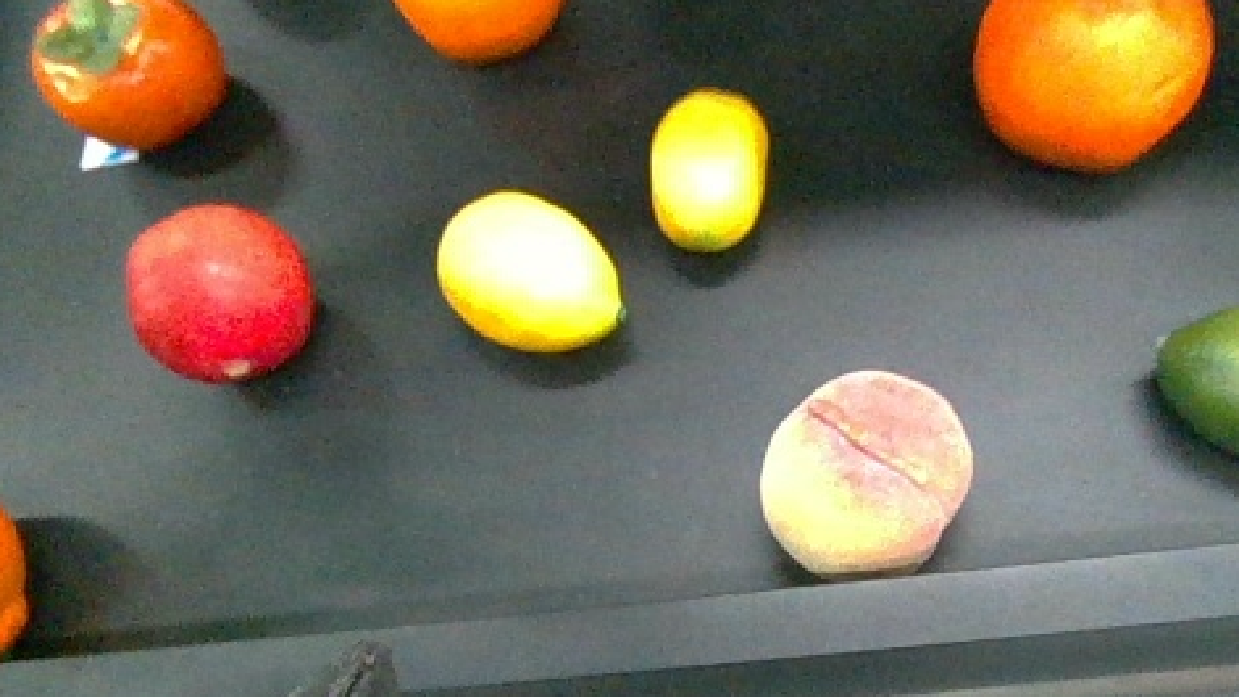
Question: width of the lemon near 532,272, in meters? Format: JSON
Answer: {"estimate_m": 0.083}

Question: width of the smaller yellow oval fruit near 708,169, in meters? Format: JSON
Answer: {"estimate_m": 0.055}

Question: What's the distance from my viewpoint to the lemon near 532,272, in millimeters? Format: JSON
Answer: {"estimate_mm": 455}

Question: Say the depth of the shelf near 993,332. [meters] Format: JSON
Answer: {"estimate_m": 0.465}

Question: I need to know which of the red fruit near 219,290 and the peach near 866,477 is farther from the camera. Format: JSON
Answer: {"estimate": "red fruit"}

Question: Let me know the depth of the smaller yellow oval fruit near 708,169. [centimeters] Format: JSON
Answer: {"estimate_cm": 47.4}

